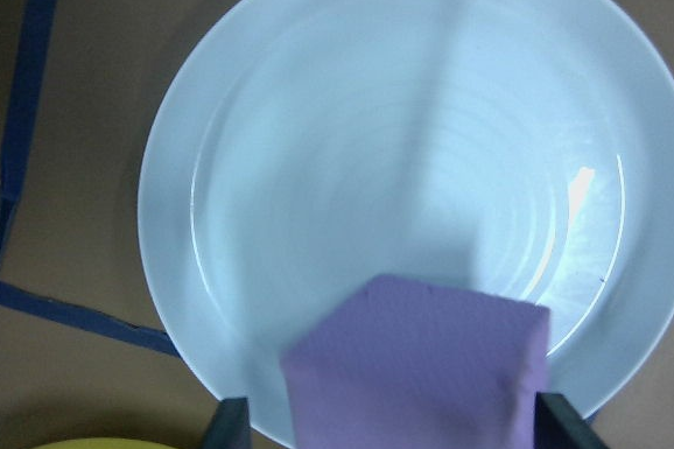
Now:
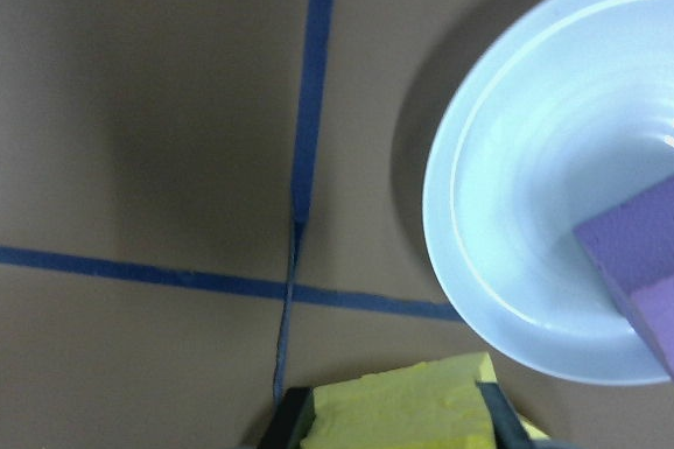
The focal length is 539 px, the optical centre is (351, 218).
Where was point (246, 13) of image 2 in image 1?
out of view
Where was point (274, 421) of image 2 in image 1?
on the gripper
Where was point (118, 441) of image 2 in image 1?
out of view
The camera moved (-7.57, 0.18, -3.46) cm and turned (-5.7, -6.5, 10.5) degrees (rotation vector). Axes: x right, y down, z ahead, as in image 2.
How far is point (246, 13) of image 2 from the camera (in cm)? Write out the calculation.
In image 1: out of view, so can't triangulate
Depth ≈ 20.1 cm
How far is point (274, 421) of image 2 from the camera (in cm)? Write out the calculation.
In image 1: it moves with the camera, so can't triangulate
Depth ≈ 13.7 cm
